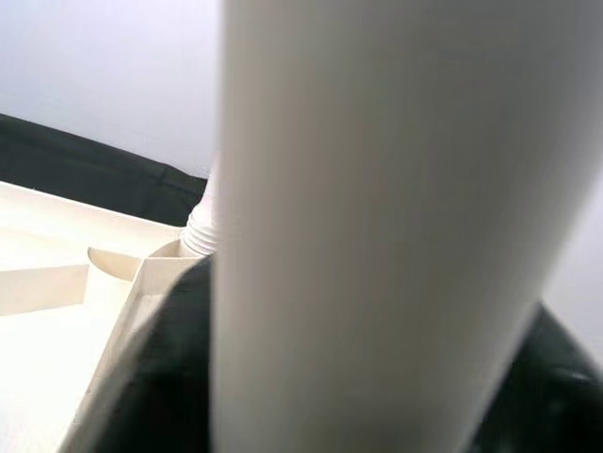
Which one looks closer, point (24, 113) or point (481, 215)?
point (481, 215)

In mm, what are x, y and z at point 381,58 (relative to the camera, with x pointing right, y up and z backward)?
(8, 16, -39)

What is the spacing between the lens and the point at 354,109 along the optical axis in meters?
0.041

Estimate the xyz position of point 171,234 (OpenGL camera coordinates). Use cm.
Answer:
(-11.6, -1.2, -33.8)

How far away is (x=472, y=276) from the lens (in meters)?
0.055

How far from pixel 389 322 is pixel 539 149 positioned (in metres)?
0.039

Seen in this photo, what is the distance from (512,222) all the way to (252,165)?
0.167 feet

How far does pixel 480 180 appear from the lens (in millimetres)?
46

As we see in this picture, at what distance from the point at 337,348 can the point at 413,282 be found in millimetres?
14

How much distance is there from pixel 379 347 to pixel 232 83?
4.1 centimetres

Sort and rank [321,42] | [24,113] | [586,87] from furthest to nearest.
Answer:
[24,113]
[586,87]
[321,42]

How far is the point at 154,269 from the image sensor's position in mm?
297

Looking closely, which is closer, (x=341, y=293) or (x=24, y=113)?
(x=341, y=293)

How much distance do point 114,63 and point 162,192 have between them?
0.143 m

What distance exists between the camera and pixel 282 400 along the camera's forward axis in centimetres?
6.0

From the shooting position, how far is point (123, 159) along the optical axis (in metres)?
0.435

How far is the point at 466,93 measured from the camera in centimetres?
4.2

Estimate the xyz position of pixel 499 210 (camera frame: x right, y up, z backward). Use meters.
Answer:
(0.028, 0.002, -0.055)

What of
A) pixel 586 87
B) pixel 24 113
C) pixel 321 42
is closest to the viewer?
pixel 321 42

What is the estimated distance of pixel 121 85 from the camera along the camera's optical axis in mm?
410

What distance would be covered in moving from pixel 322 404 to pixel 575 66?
0.198 feet

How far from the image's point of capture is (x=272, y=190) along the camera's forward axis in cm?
4.7
